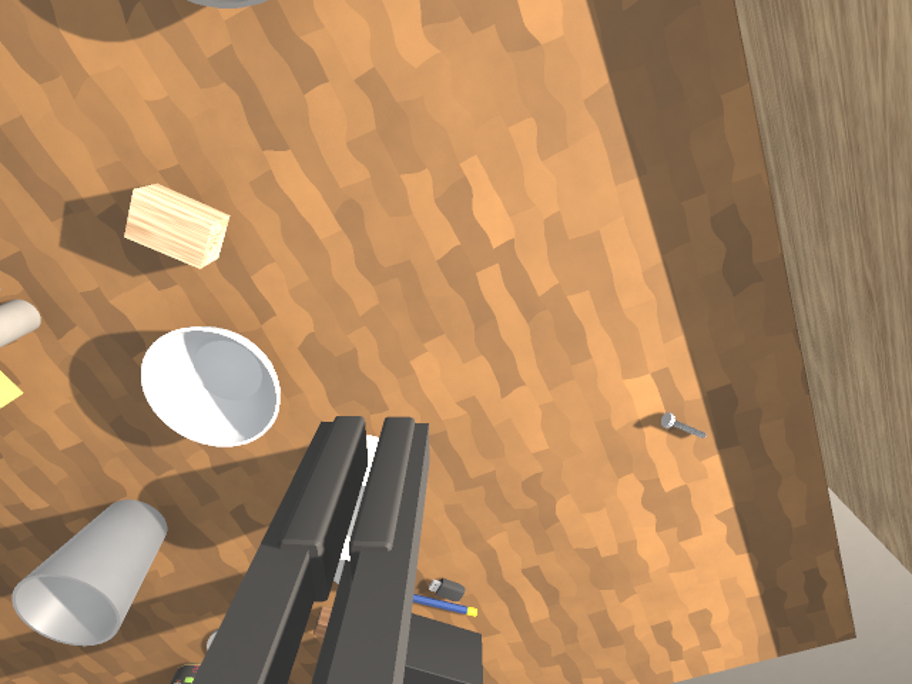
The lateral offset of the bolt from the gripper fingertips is 204 mm to the right.
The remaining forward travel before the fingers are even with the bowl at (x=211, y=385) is 307 mm.
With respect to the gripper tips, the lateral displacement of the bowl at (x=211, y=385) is 213 mm to the left.
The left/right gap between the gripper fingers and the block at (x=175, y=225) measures 196 mm to the left.
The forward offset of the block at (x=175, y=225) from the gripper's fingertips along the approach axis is 277 mm.
